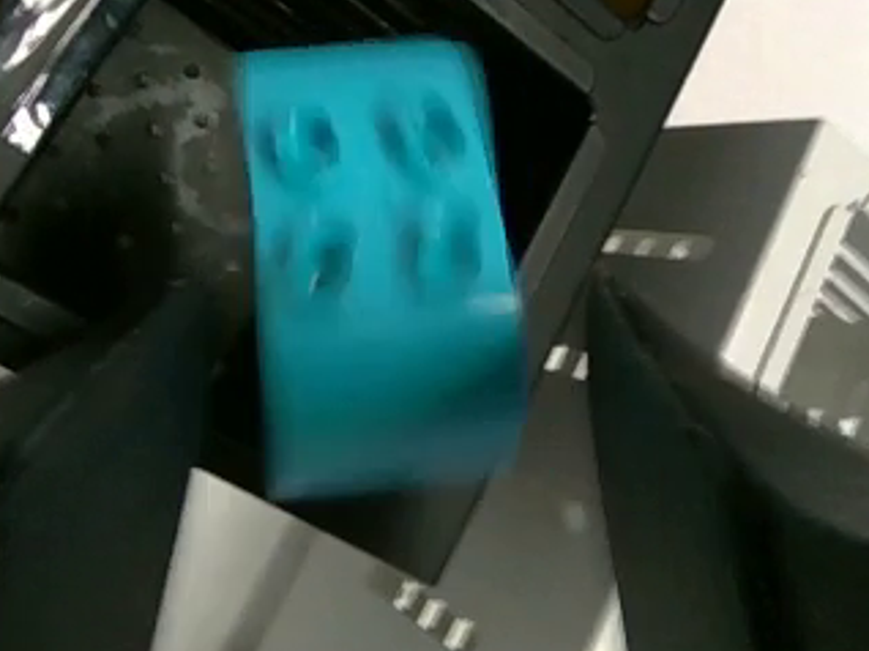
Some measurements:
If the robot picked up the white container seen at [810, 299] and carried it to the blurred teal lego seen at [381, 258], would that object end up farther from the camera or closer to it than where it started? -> closer
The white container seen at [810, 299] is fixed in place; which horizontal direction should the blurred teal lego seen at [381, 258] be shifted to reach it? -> right
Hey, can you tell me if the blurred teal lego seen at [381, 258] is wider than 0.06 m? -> no
